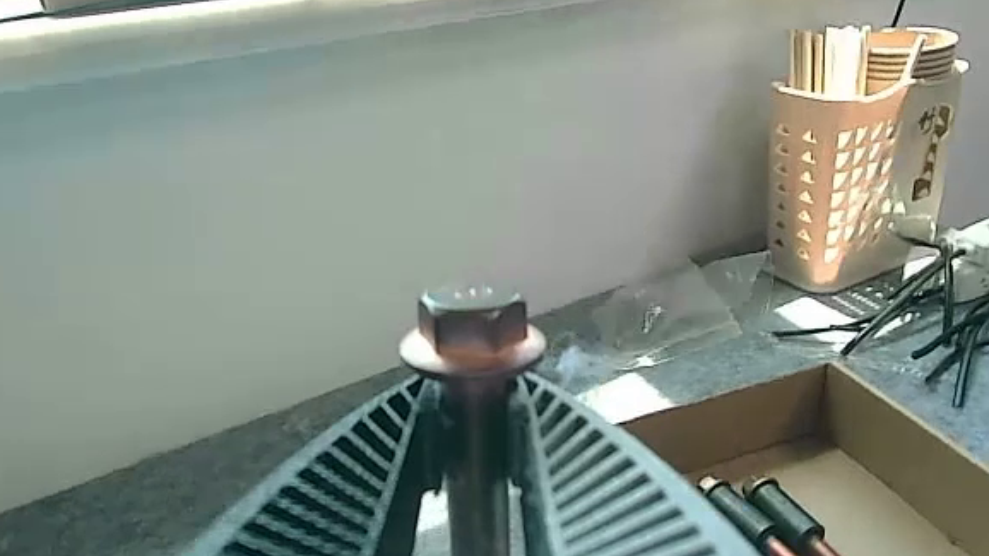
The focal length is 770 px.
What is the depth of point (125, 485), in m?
0.49
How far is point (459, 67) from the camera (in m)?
0.54
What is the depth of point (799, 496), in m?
0.42
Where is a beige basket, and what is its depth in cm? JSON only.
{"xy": [856, 163], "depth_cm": 61.4}
